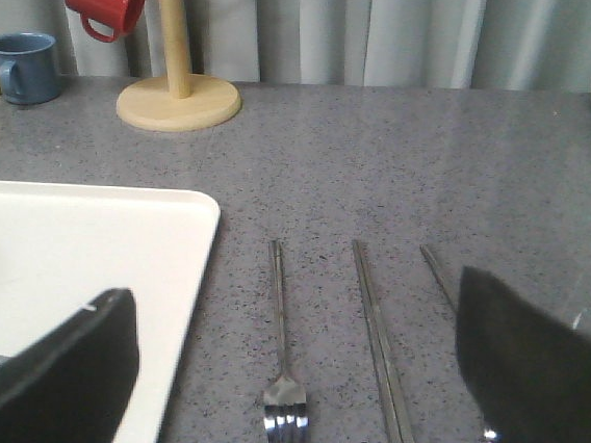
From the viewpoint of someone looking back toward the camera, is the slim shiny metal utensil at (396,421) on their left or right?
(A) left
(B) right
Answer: (A)
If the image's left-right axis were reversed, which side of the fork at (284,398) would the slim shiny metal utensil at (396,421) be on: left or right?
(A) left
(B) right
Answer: (A)
